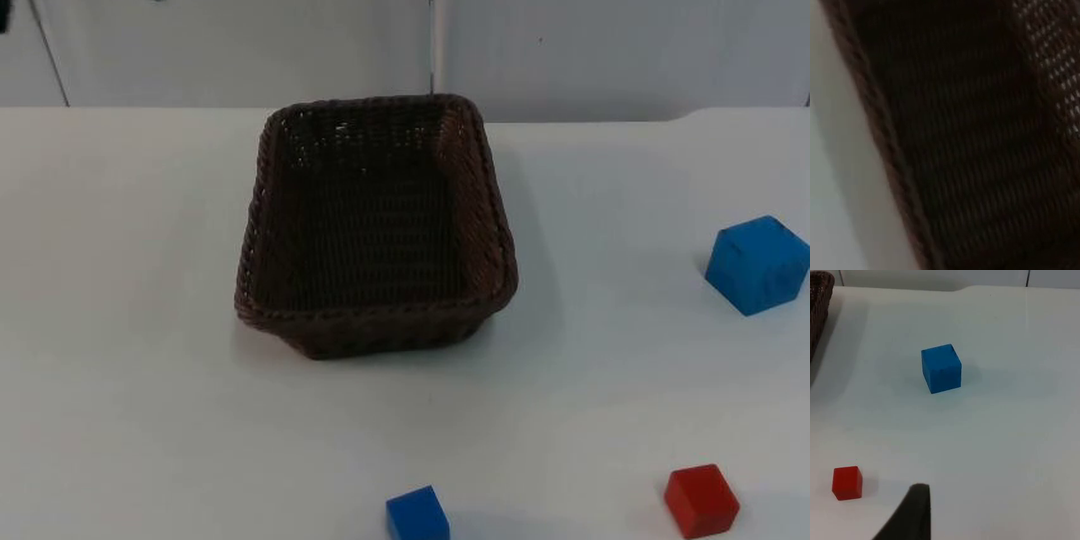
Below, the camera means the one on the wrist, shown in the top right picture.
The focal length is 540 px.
[INFO] the surface at [986, 133] z-depth: 43 centimetres
[INFO] the basket @ [982, 139] distance from lens: 43 centimetres
[INFO] sensor-to-surface at [843, 167] distance: 39 centimetres
[INFO] measured distance the basket @ [982, 139] to the surface at [889, 268]: 12 centimetres
